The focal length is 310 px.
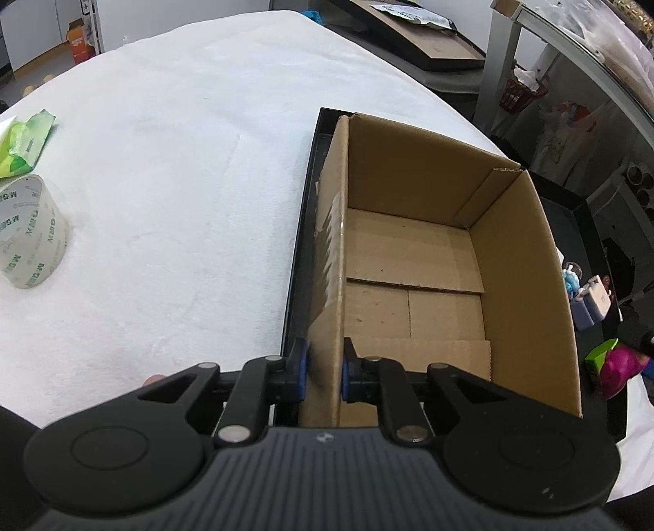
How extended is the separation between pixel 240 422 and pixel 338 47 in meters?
0.550

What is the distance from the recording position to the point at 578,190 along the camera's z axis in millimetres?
501

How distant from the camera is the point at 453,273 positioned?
0.763ft

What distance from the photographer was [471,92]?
531 millimetres

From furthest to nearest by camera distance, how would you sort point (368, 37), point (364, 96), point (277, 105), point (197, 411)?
1. point (368, 37)
2. point (364, 96)
3. point (277, 105)
4. point (197, 411)

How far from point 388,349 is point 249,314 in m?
0.096

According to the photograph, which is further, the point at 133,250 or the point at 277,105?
the point at 277,105

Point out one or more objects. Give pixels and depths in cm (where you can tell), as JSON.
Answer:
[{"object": "white cloth", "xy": [184, 163], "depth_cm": 24.6}, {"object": "open cardboard box", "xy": [413, 262], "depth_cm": 23.2}, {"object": "black tray", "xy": [299, 253]}, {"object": "green packet", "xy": [25, 143]}, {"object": "tape roll", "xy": [29, 233]}]

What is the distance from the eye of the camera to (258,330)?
19.5 centimetres

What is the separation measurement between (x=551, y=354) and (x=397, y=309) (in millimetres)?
116

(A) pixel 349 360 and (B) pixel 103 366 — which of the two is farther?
(B) pixel 103 366

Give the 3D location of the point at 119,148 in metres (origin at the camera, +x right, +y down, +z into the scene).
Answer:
(-0.212, -0.128, 0.244)

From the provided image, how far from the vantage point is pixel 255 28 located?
0.424m

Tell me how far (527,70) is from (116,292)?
0.926 m

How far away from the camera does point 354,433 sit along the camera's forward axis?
0.194 ft

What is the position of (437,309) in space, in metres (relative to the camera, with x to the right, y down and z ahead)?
(0.088, 0.029, 0.222)

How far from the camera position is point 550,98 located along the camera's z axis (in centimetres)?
48.8

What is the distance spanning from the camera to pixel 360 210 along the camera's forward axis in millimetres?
245
